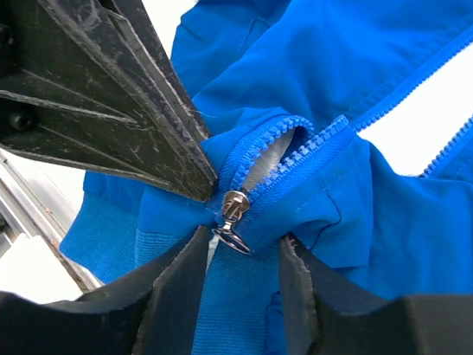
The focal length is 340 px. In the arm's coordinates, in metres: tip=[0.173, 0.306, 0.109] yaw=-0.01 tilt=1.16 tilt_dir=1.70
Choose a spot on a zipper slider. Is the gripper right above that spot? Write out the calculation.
Zipper slider: pixel (231, 205)
Spot straight below the gripper: (241, 236)
Error right in the picture ≈ 0.005 m (measured parallel to the ground, though from here the point appears left of the landing spot)
Error up in the picture ≈ 0.008 m
Picture right, in the arm's axes = (cos(yaw), sin(yaw)) = (cos(-0.01), sin(-0.01)) = (1.000, -0.010)
Picture up, in the arm's axes = (-sin(yaw), cos(yaw)) = (0.010, 1.000)
Move = error right × picture right + error up × picture up = 0.005 × (1.000, -0.010) + 0.008 × (0.010, 1.000) = (0.005, 0.008) m
Target = tip + move = (0.173, 0.306) + (0.005, 0.008) = (0.178, 0.314) m
Length of the move = √(0.005² + 0.008²) = 0.009 m
Lined up (within 0.02 m)? 0.009 < 0.02, so yes
